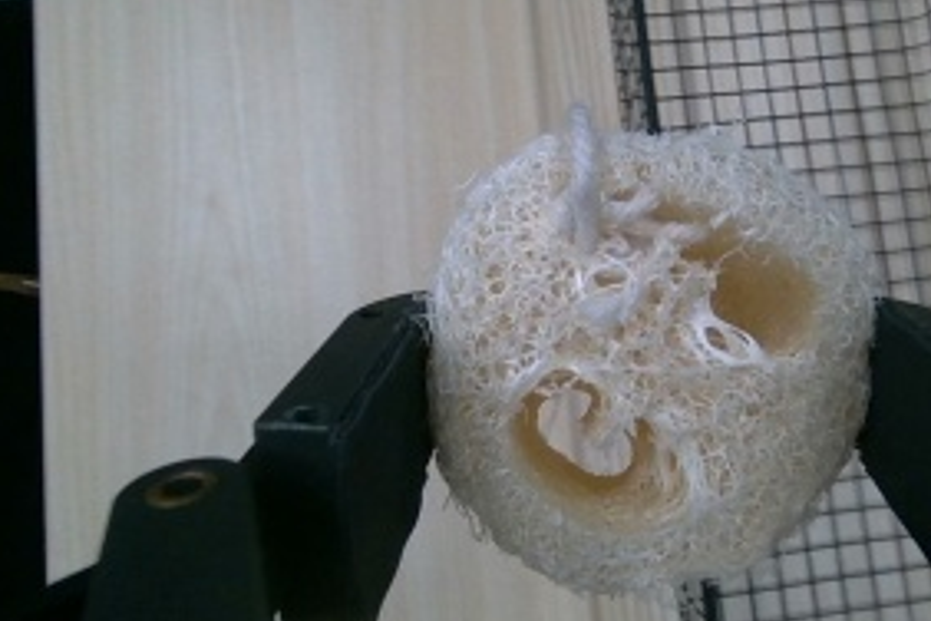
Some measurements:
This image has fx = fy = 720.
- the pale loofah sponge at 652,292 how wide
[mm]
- ~55 mm
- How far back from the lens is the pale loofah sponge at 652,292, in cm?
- ~8.6 cm
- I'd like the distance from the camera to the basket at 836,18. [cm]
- ~32.4 cm
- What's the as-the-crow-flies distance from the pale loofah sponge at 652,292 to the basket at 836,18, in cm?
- ~28.9 cm
